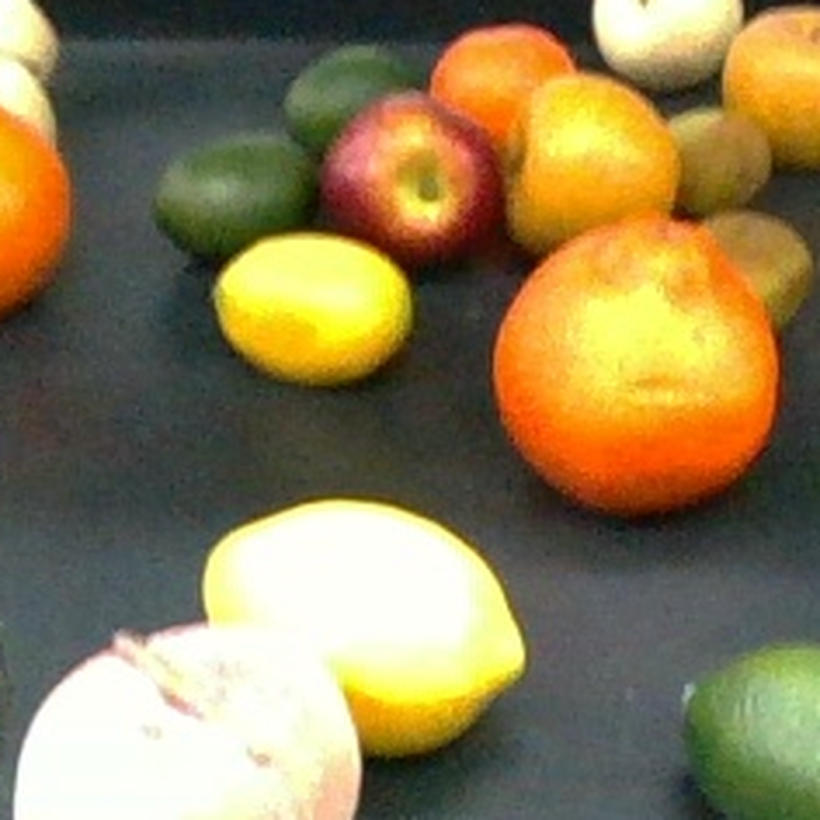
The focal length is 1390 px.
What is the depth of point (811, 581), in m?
0.45
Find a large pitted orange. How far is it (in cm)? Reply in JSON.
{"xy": [634, 366], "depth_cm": 45.7}
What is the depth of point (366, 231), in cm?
62.8
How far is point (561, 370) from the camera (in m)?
0.47
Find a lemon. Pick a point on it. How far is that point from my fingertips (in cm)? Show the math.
Where the fingertips would meet: at (555, 678), depth ≈ 10.0 cm
Lemon: at (310, 307), depth ≈ 55.1 cm
Ahead = object depth - fingertip depth = 55.1 - 10.0 = 45.1 cm
Right of the fingertips ≈ -6.2 cm
Down from the fingertips ≈ -4.6 cm
Distance = √(ahead² + right² + down²) = √(45.1² + (-6.2)² + (-4.6)²) = 45.8 cm
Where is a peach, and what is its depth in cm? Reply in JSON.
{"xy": [192, 759], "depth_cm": 30.6}
